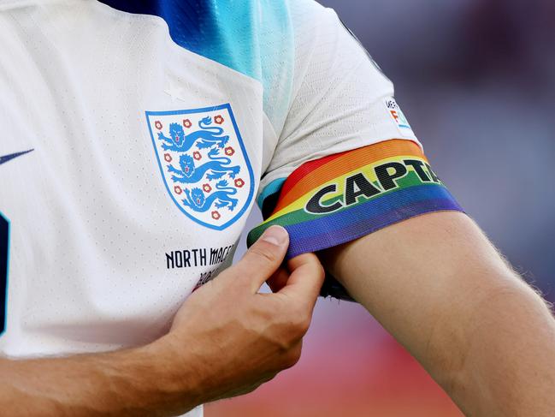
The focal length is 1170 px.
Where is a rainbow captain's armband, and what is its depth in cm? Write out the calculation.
Position in the image: (355, 196)
Opposite edges: (249, 234), (433, 174)
Span in pixels = sqrt((433 - 249)^2 + (234 - 174)^2) = 194 px
Physical span ≈ 14.0 cm
Depth = focal length * physical span / span in pixels = 1170 * 14.0 / 194 = 84.4 cm
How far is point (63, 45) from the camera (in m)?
0.802
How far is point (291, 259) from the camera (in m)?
0.837
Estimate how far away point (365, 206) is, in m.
0.835
